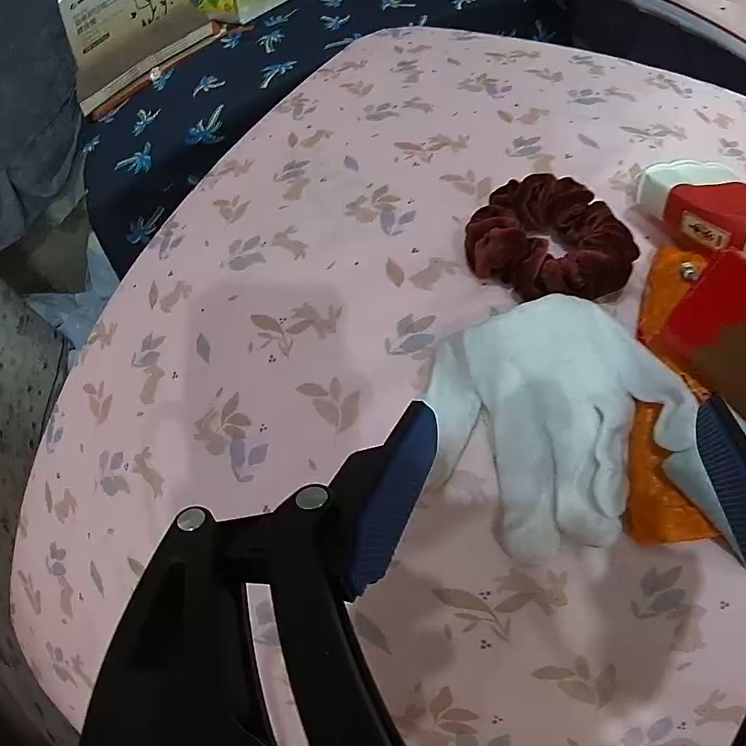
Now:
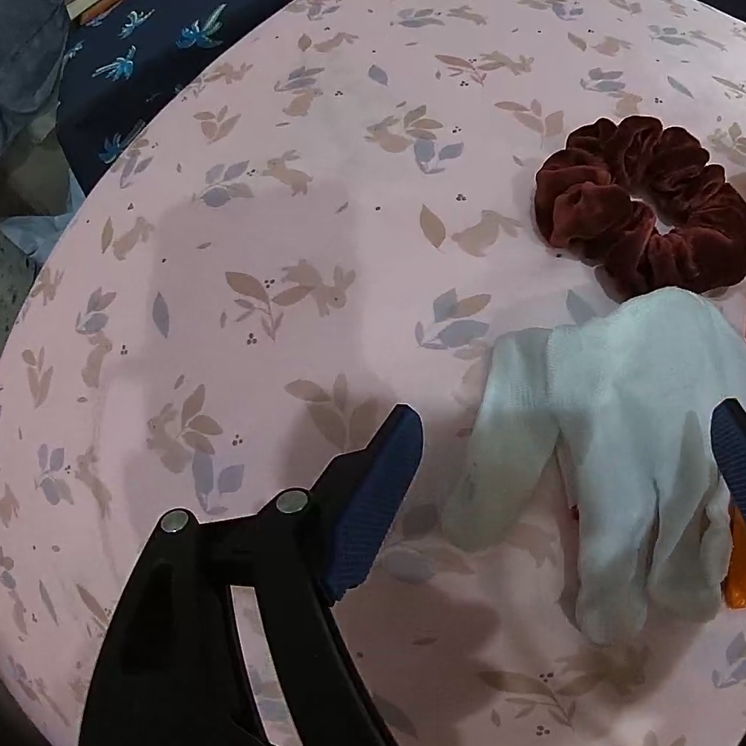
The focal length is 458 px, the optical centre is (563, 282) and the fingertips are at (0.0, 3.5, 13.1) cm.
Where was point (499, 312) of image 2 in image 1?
[443, 327]
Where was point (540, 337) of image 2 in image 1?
[460, 336]
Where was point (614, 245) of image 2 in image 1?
[517, 271]
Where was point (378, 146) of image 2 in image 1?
[354, 219]
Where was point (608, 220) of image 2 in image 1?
[508, 253]
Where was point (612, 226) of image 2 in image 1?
[512, 257]
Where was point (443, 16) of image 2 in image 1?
[398, 108]
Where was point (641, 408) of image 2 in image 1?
[533, 379]
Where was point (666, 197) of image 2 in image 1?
[563, 231]
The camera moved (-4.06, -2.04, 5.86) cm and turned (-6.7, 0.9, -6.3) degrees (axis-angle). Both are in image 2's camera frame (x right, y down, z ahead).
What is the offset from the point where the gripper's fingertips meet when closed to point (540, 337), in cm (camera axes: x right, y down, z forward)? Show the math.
Match in image 1: (460, 336)
Lens distortion: small
With the camera's turn undone = (460, 336) rotated by (6.7, -0.9, 6.3) degrees = (451, 270)
Parallax in x = 451 − 540 = -89 px
Pixels from centre = 451 − 563 = -112 px
Depth = (focal length × move right − pixels from centre × move ahead) / parallax = (458 × (-4.06) − (-112) × 5.86) / (-89) = (-1859.48 − (-656.32)) / (-89) = -1203.16 / (-89) = 13.5 cm
Right of the camera = (x − centre x) × depth / focal length = (540 − 563) × 13.5 / 458 = -0.7 cm
Down from the camera = (y − centre y) × depth / focal length = (337 − 282) × 13.5 / 458 = 1.6 cm
Offset = (right, down, depth) − fingertips = (-0.7, 1.6, 13.5) − (0.0, 3.5, 13.1) = (-0.7, -1.9, 0.4) cm
Is that point where the fingertips would close? maybe
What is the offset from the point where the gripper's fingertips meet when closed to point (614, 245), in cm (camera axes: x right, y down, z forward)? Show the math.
Match in image 1: (517, 271)
Lens distortion: small
With the camera's turn undone = (517, 271) rotated by (6.7, -0.9, 6.3) degrees = (514, 212)
Parallax in x = 514 − 614 = -100 px
Pixels from centre = 514 − 563 = -49 px
Depth = (focal length × move right − pixels from centre × move ahead) / parallax = (458 × (-4.06) − (-49) × 5.86) / (-100) = (-1859.48 − (-287.14)) / (-100) = -1572.34 / (-100) = 15.7 cm
Right of the camera = (x − centre x) × depth / focal length = (614 − 563) × 15.7 / 458 = 1.7 cm
Down from the camera = (y − centre y) × depth / focal length = (245 − 282) × 15.7 / 458 = -1.3 cm
Offset = (right, down, depth) − fingertips = (1.7, -1.3, 15.7) − (0.0, 3.5, 13.1) = (1.7, -4.8, 2.6) cm
Is that point where the fingertips would close? no
